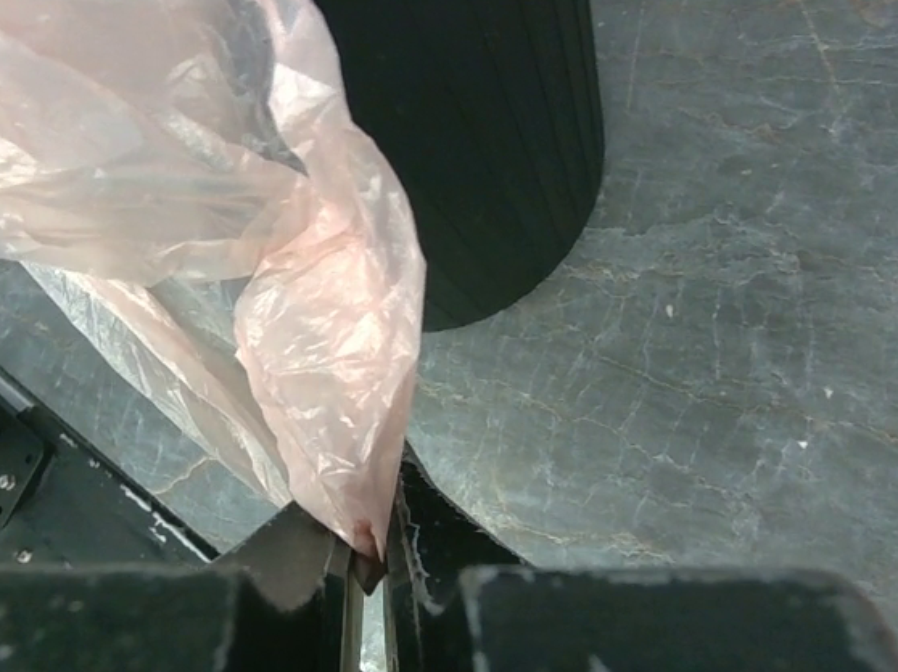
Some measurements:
Query: Is the trash bag at x=105, y=116 closer to the camera than the black trash bin at x=465, y=50? Answer closer if so, farther if not.
Result: closer
Query: So in this frame, is the trash bag at x=105, y=116 off to the left or the right of the gripper?
Result: left
Query: In the picture, would the trash bag at x=105, y=116 be moved right or left to get to the black trash bin at x=465, y=50?
Result: right
